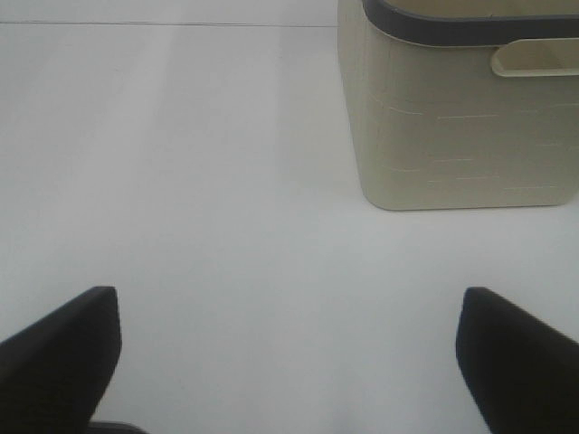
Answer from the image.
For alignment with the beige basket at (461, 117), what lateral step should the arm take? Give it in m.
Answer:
right by 0.139 m
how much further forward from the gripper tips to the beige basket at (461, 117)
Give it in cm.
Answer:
24.9 cm
